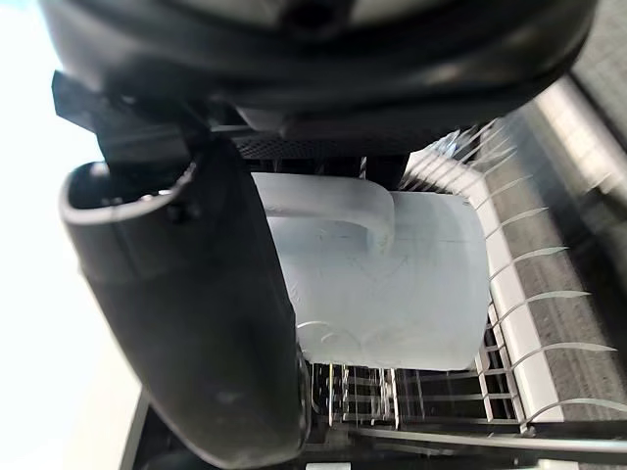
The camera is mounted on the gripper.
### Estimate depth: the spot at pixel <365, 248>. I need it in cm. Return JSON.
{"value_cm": 10.0}

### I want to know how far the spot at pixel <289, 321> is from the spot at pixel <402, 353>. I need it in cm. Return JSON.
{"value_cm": 5.0}

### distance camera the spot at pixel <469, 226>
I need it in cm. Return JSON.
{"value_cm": 11.1}

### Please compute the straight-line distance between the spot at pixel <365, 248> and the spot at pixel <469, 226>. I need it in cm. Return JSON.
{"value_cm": 4.4}

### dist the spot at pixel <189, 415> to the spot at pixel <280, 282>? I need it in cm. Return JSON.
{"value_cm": 3.5}

